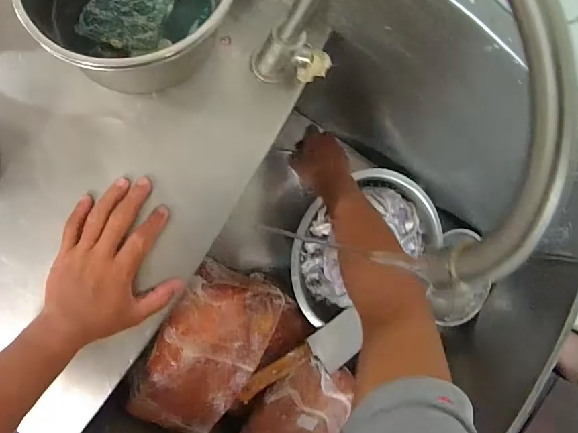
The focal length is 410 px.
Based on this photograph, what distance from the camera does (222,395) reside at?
0.509 metres

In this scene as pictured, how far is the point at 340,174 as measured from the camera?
1.768 ft

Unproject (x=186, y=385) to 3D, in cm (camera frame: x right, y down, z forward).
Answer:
(-11.7, 21.9, 49.1)

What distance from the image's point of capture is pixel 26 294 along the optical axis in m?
0.344

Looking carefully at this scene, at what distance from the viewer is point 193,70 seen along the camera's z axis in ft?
1.239

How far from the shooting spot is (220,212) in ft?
1.284

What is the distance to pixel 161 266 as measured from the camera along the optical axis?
0.375 meters

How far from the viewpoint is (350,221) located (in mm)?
480

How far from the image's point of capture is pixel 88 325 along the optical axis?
12.71 inches

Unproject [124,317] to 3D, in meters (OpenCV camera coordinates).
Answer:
(-0.143, 0.095, 0.346)

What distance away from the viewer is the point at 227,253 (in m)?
0.701
